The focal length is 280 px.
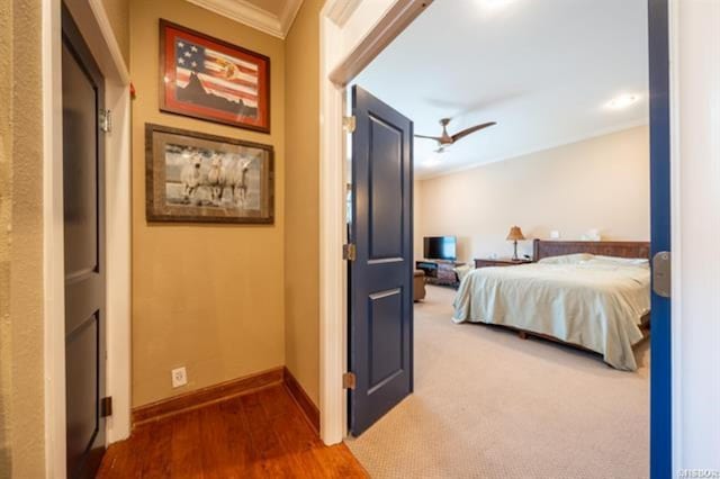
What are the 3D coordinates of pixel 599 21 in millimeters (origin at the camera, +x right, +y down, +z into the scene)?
(1823, -1660, 2115)

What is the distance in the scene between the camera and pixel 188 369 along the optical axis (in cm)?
175

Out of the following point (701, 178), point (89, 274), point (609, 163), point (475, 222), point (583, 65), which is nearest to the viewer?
point (701, 178)

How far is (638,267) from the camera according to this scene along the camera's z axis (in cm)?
350

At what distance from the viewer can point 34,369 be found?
63cm

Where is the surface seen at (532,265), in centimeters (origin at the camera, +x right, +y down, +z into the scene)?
(244, 37, 392)

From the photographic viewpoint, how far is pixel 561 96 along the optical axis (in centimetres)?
327

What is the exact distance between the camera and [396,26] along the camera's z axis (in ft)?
3.84

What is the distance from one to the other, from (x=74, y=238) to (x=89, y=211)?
22 cm

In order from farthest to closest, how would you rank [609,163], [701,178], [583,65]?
[609,163], [583,65], [701,178]

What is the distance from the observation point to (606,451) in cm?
147

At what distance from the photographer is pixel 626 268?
3.50 metres

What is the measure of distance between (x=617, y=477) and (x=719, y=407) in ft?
4.67

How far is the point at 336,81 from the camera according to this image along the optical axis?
58.2 inches

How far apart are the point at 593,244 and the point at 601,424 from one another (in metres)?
3.57

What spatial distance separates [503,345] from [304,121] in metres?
2.88

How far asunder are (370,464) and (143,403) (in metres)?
1.35

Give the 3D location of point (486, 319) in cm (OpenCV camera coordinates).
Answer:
(155, 99, 340)

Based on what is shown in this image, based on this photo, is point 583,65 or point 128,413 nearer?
point 128,413

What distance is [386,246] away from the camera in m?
1.77

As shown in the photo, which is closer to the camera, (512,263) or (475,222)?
(512,263)

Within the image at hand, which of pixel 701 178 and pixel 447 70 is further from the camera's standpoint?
pixel 447 70

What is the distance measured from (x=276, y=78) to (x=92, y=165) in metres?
1.32
